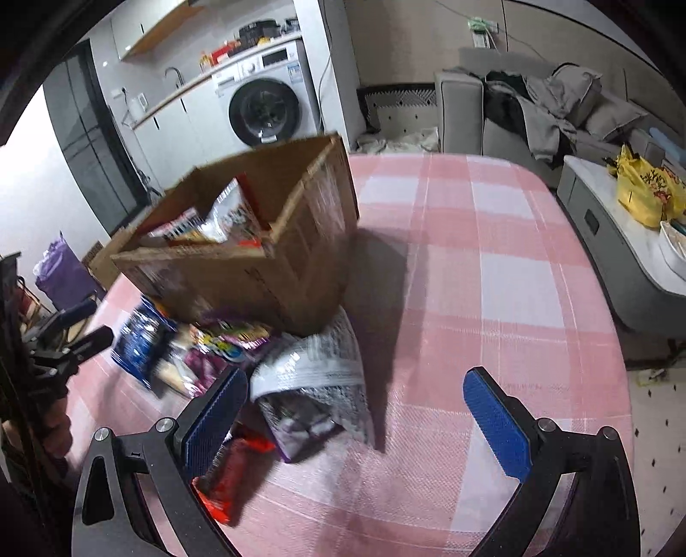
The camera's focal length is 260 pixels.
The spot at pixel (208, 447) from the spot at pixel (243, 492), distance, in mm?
Roughly 129 mm.
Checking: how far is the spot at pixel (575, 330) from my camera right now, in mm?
Roughly 178 mm.
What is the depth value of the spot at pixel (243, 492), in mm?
Roughly 144 mm.
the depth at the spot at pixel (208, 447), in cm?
Roughly 7 cm.
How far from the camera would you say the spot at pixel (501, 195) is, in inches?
Roughly 13 in.
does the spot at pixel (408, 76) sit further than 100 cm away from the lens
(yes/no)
Yes.
